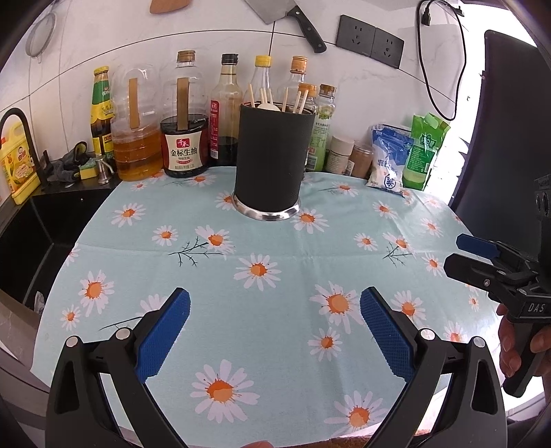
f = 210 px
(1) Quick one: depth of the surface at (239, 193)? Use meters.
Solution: about 0.331 m
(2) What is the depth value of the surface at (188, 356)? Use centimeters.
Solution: about 16.4 cm
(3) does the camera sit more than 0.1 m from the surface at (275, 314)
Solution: yes
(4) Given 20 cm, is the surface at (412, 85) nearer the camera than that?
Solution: no
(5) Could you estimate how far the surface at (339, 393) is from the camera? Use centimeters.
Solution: about 15.3 cm
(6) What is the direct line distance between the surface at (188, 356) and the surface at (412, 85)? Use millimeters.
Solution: about 698 mm
